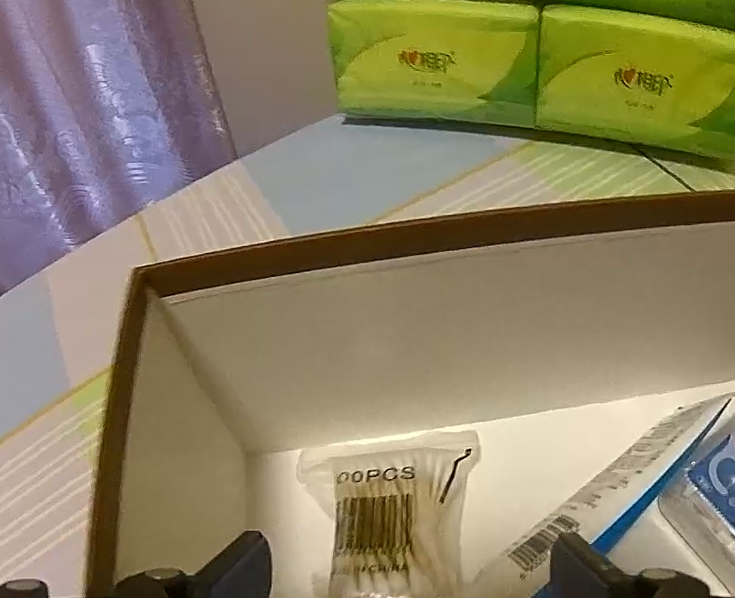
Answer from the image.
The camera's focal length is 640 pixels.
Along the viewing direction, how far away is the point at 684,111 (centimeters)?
33.4 centimeters.
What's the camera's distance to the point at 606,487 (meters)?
0.207 meters.
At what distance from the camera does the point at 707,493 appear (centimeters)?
19.8 centimeters.
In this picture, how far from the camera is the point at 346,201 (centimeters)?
37.4 centimeters.
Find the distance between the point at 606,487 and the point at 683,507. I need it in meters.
0.034 meters.
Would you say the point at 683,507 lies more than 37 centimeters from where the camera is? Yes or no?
No.
